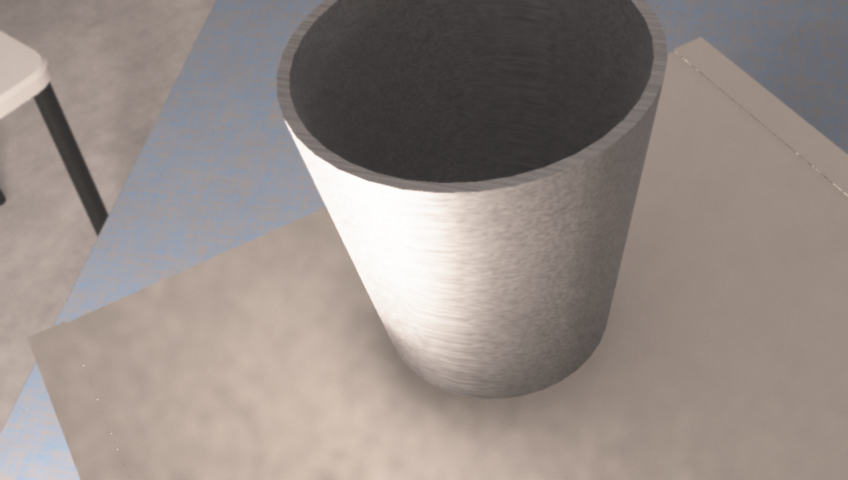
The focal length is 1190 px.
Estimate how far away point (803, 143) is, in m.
0.37
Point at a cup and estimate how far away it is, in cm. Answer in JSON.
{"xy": [477, 114], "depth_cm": 33.2}
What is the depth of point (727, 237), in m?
0.35
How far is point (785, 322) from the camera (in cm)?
32.4
